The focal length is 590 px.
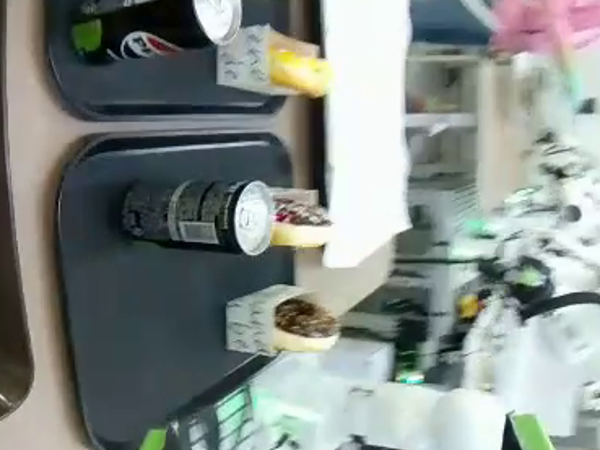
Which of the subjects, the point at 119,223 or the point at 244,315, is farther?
the point at 244,315

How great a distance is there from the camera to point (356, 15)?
0.76 metres

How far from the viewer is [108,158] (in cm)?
43.5

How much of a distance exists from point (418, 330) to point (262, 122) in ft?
7.43

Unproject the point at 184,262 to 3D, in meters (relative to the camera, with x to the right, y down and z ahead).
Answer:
(-0.105, 0.033, 0.527)

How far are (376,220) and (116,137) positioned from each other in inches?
19.69

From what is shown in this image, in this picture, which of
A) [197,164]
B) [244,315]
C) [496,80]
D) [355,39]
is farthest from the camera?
[496,80]

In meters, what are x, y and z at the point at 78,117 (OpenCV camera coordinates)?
(-0.161, -0.079, 0.405)

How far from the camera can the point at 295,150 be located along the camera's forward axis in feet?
2.33

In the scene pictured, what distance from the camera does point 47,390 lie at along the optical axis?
15.16 inches

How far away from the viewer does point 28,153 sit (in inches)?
14.46

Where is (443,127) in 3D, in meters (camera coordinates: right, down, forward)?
(0.799, -0.552, 3.216)

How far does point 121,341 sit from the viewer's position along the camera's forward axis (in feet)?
1.49

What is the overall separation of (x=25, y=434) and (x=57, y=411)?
0.112 ft

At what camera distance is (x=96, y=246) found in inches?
16.84

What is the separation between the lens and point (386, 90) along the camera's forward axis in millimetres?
878

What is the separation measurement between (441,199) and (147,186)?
241.4 centimetres

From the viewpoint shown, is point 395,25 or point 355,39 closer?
point 355,39

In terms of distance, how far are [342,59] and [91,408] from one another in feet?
1.59

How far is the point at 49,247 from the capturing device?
38.8 cm

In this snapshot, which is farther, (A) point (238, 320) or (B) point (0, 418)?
(A) point (238, 320)

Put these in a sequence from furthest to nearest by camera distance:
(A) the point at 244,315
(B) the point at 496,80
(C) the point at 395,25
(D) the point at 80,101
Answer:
(B) the point at 496,80 → (C) the point at 395,25 → (A) the point at 244,315 → (D) the point at 80,101

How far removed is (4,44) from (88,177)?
0.13 metres
